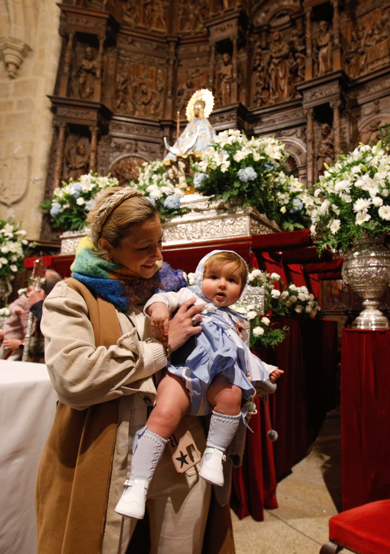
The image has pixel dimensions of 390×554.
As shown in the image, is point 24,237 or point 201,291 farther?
point 24,237

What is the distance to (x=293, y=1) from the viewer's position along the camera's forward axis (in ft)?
27.1

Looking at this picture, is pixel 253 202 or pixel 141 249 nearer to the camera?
pixel 141 249

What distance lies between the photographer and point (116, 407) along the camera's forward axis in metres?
1.13

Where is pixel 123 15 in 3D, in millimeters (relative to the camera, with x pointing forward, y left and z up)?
(9102, 1768, 6484)

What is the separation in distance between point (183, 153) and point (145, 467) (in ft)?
12.8

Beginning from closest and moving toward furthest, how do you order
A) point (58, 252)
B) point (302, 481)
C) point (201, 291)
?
point (201, 291)
point (302, 481)
point (58, 252)

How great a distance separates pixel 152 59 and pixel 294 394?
887 cm

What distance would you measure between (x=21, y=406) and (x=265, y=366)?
3.54 ft

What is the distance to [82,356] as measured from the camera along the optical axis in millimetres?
1027

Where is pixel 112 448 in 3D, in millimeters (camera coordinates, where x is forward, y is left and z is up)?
(1074, 241, -502)

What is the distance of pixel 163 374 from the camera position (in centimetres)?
124

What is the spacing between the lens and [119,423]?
1.12 m

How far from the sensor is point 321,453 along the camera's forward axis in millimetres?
3693

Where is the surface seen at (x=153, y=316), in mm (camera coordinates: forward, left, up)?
(1146, 130, -124)

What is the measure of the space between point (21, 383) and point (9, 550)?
0.67 m

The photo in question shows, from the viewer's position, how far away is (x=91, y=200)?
4.64m

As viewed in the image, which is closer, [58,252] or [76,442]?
[76,442]

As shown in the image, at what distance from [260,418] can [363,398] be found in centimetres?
72

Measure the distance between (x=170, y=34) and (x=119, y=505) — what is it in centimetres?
1025

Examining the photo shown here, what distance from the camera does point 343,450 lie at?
8.08ft

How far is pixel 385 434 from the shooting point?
7.70 feet

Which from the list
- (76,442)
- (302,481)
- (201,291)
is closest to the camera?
(76,442)
